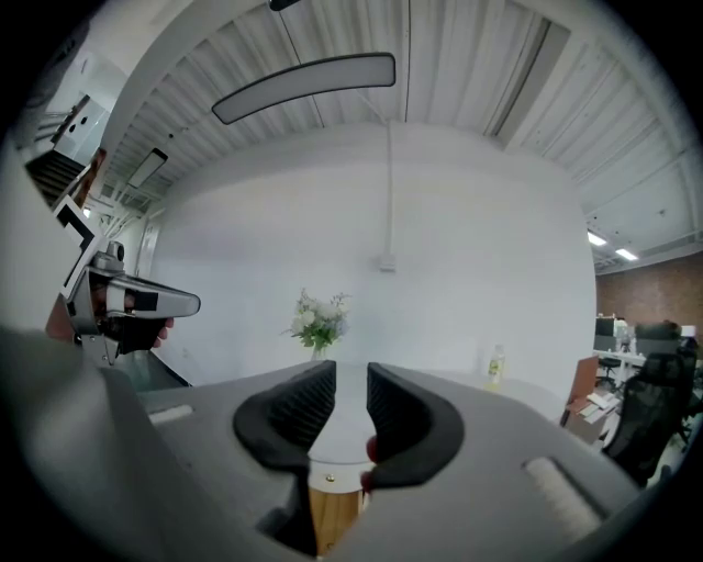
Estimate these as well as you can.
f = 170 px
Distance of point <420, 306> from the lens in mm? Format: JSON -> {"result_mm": 864}
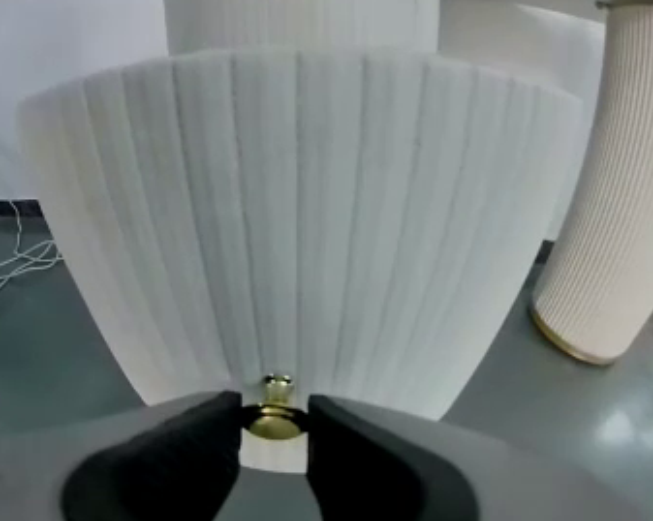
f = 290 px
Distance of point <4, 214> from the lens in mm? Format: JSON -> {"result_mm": 1032}
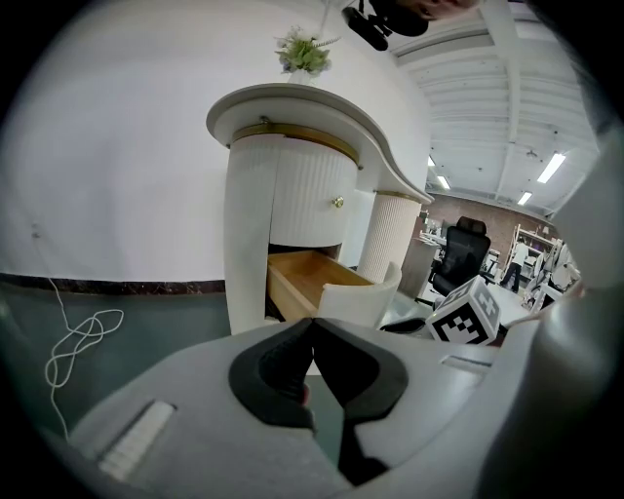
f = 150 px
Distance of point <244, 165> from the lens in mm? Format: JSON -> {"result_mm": 282}
